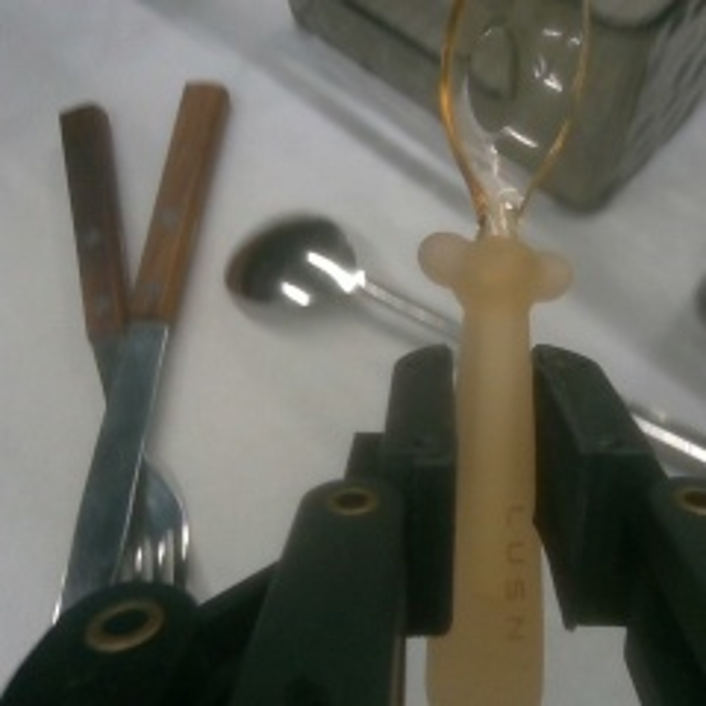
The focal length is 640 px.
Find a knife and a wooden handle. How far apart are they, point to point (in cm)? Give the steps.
Knife: at (113, 483), depth ~ 18.2 cm
Wooden handle: at (204, 104), depth ~ 23.1 cm
Gap across the image ~ 12.8 cm
Depth gap = 23.1 - 18.2 = 4.9 cm
Total distance = sqrt(gap across the image**2 + depth gap**2) = sqrt(12.8**2 + 4.9**2) = 13.7 cm
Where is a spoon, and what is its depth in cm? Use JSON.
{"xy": [295, 269], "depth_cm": 20.7}
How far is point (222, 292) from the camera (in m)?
0.213
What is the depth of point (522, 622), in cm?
7.7
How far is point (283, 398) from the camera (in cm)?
19.8
